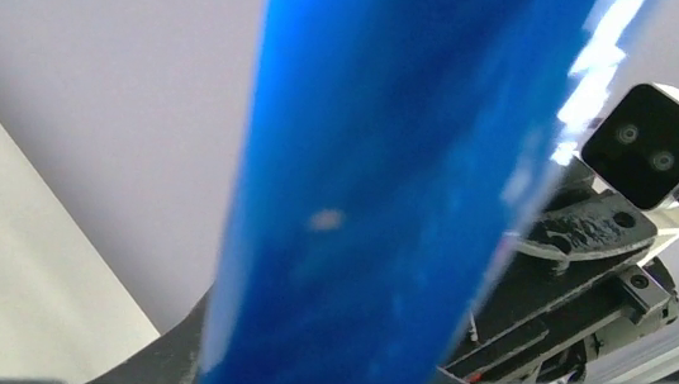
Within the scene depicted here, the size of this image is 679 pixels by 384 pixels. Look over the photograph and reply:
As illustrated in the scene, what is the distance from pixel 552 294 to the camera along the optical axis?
0.194 metres

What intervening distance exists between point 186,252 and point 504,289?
25.70 inches

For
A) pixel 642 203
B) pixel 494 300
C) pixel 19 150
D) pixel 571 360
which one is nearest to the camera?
pixel 494 300

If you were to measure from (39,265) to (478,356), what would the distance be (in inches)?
22.96

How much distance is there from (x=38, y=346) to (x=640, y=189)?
0.559 meters

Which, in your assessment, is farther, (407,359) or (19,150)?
(19,150)

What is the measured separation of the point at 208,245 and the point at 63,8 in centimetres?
38.0

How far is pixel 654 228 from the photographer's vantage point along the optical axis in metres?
0.200

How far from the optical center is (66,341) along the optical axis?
0.576m

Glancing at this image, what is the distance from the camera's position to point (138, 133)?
0.747 meters

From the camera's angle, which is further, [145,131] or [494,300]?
[145,131]

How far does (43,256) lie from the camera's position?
628 millimetres

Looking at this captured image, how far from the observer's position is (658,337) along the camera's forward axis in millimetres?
755

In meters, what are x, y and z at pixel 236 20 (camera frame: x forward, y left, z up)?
(0.715, 0.137, 0.223)

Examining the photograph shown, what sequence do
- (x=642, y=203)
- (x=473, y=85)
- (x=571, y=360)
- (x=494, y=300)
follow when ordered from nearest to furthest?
(x=473, y=85)
(x=494, y=300)
(x=642, y=203)
(x=571, y=360)

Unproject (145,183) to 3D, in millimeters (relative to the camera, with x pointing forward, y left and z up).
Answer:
(760, 280, 13)

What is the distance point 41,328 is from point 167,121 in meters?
0.321

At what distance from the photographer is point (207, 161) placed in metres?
0.751

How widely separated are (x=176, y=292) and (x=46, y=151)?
27.6 centimetres

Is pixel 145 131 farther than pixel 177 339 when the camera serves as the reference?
Yes

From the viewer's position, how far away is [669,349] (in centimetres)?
74.2

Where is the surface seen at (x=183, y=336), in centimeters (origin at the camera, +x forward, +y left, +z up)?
(9.5, 2.8, -2.6)

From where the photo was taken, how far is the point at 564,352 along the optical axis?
0.874ft
